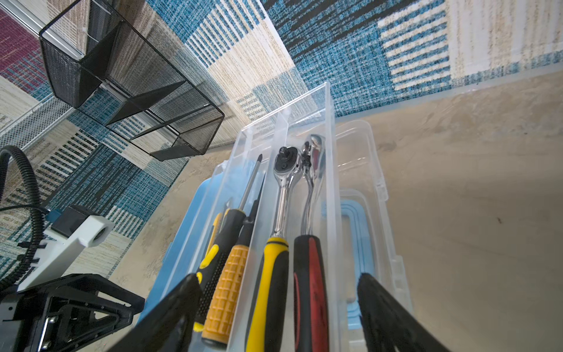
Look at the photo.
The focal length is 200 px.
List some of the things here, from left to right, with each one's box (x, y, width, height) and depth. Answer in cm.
black mesh organizer: [39, 0, 185, 161]; 48.1 cm
black yellow screwdriver: [194, 154, 68, 178]; 14.4 cm

